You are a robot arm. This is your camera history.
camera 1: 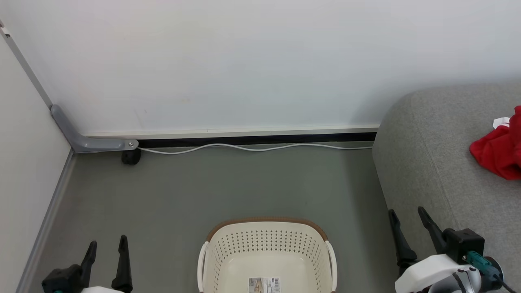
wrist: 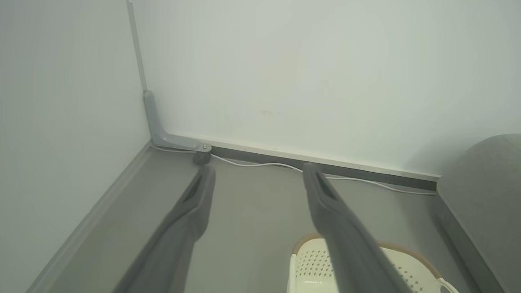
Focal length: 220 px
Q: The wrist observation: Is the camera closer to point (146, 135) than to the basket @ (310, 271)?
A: No
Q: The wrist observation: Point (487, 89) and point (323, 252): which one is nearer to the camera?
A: Point (323, 252)
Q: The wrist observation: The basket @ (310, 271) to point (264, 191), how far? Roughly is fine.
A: Approx. 31 cm
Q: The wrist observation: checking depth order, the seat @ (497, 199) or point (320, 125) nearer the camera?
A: The seat @ (497, 199)
